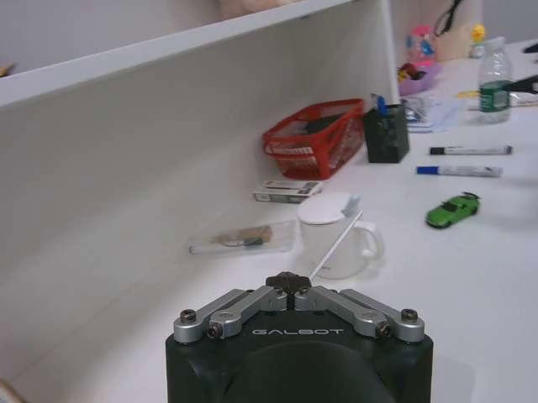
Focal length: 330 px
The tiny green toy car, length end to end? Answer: 3.4 inches.
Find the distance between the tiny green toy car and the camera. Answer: 19.2 inches.
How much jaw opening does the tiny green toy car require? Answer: 1.4 inches.
